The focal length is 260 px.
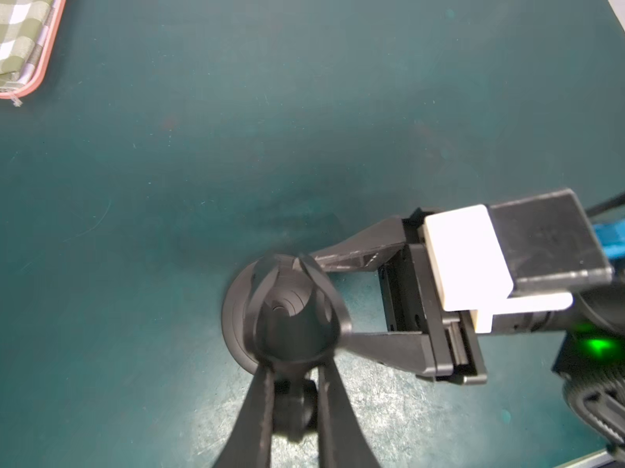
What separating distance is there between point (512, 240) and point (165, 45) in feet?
1.270

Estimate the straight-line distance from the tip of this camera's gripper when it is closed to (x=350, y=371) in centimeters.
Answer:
20.0

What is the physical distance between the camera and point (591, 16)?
463 millimetres

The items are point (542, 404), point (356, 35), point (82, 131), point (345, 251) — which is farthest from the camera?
point (356, 35)

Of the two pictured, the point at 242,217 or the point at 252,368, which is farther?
the point at 242,217

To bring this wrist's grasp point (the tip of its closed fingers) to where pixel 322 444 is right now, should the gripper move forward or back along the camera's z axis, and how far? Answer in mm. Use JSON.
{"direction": "back", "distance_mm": 20}

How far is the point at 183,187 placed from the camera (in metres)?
0.274

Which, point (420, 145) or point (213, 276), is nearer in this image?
point (213, 276)

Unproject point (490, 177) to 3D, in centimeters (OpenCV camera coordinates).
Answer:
(22.6, -6.8, 35.4)

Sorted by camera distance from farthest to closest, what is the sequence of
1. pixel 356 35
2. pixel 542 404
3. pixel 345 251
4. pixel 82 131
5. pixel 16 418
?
1. pixel 356 35
2. pixel 542 404
3. pixel 82 131
4. pixel 16 418
5. pixel 345 251

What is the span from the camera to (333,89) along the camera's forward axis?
13.18 inches

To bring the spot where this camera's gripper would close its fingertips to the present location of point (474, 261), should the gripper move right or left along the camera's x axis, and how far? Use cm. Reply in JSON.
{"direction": "right", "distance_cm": 7.8}

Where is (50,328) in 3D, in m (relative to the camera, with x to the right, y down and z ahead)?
(-0.244, 0.082, 0.227)

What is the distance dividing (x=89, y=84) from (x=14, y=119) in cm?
8.1

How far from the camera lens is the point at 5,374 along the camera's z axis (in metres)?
0.214

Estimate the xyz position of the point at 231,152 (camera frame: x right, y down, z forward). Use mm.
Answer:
(-94, -88, 292)

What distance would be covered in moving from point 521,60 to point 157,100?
1.680ft

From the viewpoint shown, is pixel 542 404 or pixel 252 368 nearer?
pixel 252 368

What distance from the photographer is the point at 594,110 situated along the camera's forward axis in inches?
16.35

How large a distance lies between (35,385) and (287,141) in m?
0.330

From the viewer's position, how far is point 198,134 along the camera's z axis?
289mm

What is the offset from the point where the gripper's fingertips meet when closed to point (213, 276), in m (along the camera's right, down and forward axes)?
(-0.096, -0.008, 0.168)

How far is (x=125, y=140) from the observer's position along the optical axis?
271 mm

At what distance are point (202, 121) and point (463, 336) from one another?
0.307 m

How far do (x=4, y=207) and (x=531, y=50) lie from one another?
70.2 centimetres

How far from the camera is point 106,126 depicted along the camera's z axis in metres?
0.269

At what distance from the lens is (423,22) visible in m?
0.387
